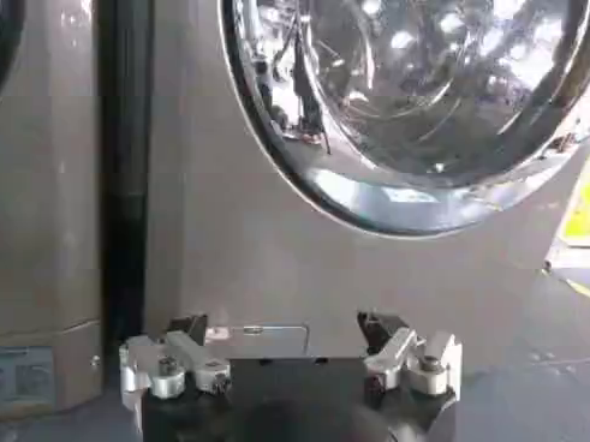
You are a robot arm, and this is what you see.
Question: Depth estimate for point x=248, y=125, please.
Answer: Point x=248, y=125 sits about 53.7 cm away.

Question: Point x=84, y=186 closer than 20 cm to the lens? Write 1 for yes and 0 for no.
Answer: 0

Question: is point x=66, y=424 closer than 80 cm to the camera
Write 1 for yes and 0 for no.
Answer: 1

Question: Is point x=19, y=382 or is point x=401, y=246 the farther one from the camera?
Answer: Point x=401, y=246, I'd say.

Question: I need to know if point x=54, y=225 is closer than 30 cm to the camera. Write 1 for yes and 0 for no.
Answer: 0

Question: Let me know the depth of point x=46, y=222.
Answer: Looks like 47.2 cm.

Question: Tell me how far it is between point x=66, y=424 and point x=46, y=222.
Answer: It comes to 31.5 cm.

